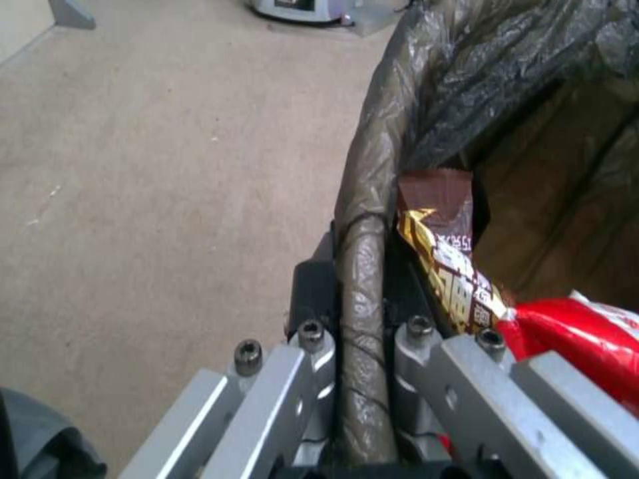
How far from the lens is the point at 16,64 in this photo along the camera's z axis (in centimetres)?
96.9

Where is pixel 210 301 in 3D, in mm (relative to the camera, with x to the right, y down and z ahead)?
(-204, 83, 608)

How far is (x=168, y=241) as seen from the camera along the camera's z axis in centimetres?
67.0

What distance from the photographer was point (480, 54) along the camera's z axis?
17.5 centimetres

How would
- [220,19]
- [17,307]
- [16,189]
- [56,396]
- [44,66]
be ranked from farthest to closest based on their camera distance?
[220,19] → [44,66] → [16,189] → [17,307] → [56,396]

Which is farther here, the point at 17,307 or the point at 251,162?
the point at 251,162

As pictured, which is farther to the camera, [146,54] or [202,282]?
[146,54]

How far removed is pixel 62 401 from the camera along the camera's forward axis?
48.7 cm

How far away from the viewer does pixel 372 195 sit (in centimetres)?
12.5

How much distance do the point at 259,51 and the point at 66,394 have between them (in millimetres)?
981

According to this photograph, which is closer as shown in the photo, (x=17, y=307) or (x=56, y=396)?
(x=56, y=396)

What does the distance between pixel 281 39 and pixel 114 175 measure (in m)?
0.754

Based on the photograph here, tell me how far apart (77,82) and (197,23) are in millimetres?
476

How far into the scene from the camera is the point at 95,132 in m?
0.833

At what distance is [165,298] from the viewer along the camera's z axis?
0.601 metres

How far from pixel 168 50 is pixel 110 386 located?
91.0cm

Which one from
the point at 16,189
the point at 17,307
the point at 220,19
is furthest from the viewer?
the point at 220,19

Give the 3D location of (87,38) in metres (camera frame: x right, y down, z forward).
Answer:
(-0.790, -0.522, 1.099)

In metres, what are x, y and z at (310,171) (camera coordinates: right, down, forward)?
(-0.022, -0.136, 0.837)

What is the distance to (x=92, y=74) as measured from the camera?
984mm

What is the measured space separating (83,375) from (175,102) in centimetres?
63.8

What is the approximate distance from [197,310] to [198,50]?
828 millimetres

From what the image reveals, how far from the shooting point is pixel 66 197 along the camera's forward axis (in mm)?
705
